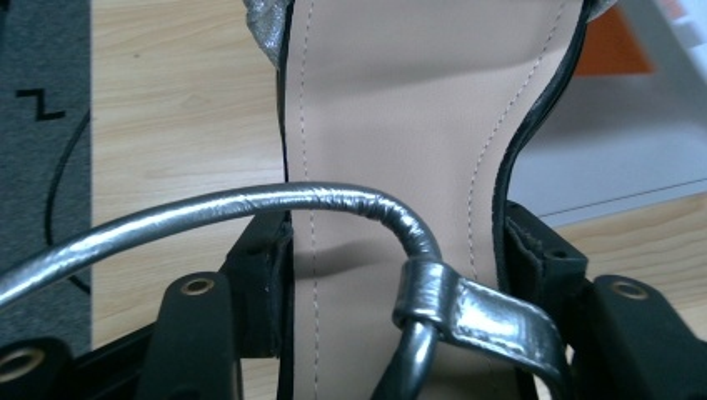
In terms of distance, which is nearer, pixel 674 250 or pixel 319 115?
pixel 319 115

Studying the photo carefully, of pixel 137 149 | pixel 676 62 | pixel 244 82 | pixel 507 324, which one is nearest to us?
pixel 507 324

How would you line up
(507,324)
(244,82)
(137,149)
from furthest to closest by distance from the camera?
(244,82) > (137,149) > (507,324)

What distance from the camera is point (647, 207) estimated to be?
0.977 feet

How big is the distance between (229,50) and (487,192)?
11.37 inches

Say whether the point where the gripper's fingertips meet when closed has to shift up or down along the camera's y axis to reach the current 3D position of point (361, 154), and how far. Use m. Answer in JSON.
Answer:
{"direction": "up", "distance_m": 0.018}

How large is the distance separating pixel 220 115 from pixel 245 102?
0.022m

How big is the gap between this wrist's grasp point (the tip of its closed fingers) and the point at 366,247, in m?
0.028

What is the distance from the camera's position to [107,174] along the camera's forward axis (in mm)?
260

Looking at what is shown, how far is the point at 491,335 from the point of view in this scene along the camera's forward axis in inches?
2.43

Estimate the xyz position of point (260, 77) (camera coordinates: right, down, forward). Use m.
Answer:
(-0.077, -0.102, 0.299)

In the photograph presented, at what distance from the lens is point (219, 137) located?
27.8 centimetres

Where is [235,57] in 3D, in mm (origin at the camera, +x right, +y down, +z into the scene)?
(-99, -120, 303)

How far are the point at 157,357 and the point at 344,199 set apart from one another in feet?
0.133

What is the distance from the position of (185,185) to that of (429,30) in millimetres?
227

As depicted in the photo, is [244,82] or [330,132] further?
[244,82]

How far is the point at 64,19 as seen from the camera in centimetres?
104.4

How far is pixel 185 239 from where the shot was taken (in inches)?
9.89

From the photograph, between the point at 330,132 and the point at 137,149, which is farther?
the point at 137,149

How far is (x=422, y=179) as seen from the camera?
3.28 inches

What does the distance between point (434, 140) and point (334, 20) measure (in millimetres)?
38

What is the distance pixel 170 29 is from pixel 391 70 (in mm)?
296

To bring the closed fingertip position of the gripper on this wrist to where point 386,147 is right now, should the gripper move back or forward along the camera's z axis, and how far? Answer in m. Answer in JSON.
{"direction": "back", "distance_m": 0.028}

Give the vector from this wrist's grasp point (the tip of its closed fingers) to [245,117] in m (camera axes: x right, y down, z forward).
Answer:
(-0.095, -0.073, 0.172)

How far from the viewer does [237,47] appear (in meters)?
0.306

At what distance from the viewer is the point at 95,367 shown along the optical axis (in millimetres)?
63

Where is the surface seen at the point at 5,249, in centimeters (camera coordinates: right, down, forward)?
(-81.6, 11.4, 84.3)
